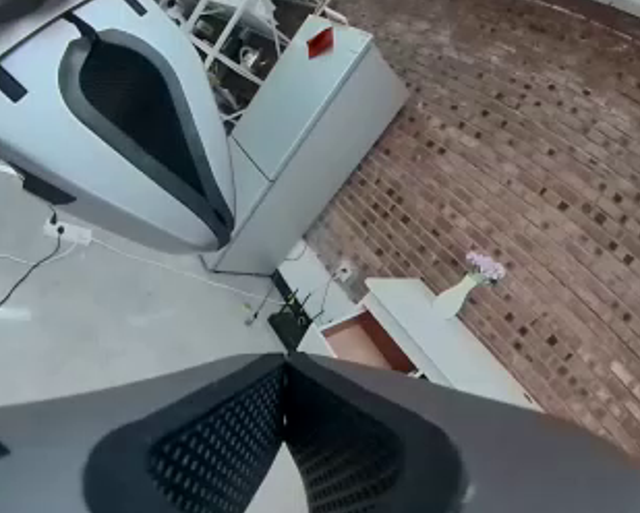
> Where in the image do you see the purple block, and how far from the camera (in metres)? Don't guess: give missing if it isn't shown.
missing
> If I'm looking through this camera, how far away is the spot at pixel x=117, y=63 (metres)? No need to be exact.
Roughly 0.1 m.
> How far does the spot at pixel x=92, y=85 lie from the point of view of this shot (metres)? No need to be exact.
That's 0.1 m.
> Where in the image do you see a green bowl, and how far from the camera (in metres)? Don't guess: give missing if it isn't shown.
missing
